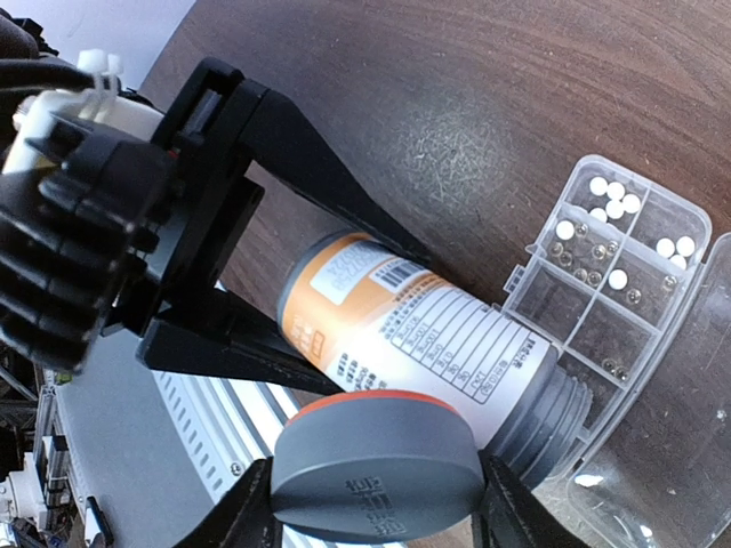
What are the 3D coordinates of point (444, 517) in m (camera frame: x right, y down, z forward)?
(0.018, 0.060, 0.080)

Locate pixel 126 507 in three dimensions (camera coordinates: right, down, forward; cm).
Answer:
(-28.6, 27.6, 33.1)

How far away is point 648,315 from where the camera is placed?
131mm

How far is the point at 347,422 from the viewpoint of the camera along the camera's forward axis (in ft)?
0.240

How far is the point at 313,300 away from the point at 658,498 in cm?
16.6

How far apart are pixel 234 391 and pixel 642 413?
0.798ft

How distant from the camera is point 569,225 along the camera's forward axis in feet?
0.498

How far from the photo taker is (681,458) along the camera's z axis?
0.369 ft

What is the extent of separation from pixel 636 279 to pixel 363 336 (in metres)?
0.116

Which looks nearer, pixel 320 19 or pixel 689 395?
pixel 689 395

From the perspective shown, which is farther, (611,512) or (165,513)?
(165,513)

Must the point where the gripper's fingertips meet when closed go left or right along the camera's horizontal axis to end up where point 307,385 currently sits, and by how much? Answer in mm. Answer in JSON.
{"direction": "left", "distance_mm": 24}

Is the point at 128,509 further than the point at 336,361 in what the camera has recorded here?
Yes

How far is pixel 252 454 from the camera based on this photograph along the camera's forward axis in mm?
233

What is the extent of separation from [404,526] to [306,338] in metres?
0.066

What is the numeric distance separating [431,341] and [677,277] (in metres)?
0.113

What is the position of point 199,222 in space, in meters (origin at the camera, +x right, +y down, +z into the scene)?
(-0.054, -0.016, 0.114)

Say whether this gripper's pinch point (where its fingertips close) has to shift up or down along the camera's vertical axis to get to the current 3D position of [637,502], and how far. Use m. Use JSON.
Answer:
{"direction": "down", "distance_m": 0.045}

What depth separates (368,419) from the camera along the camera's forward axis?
7.3 cm

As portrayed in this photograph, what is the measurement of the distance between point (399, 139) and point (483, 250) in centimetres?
8.2

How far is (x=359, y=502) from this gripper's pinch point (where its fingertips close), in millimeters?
20

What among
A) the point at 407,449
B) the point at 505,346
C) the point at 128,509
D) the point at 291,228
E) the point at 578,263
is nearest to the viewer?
the point at 407,449

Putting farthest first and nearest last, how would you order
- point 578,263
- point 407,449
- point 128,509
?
point 128,509, point 578,263, point 407,449

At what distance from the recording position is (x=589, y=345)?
14.3 centimetres

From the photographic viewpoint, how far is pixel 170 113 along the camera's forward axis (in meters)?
0.104

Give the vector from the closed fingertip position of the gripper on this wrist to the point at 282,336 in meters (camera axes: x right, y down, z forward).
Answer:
(-0.034, -0.031, 0.048)

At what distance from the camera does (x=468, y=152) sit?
18.8 centimetres
